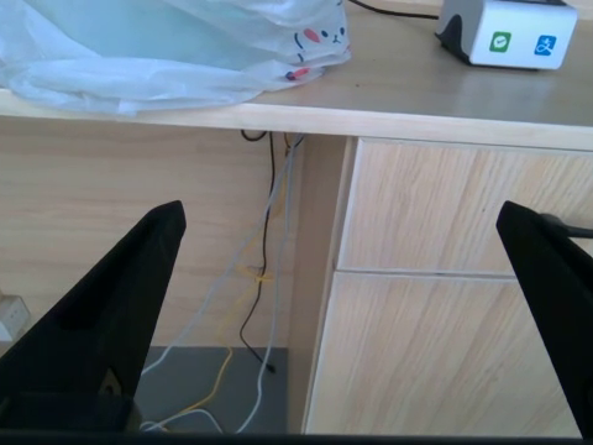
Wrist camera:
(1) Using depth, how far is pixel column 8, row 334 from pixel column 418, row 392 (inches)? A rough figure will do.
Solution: 41 inches.
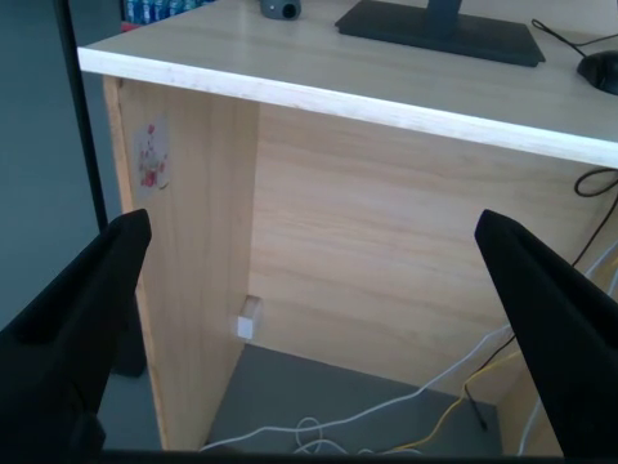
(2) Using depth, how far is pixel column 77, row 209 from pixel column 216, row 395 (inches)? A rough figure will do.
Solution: 40 inches.
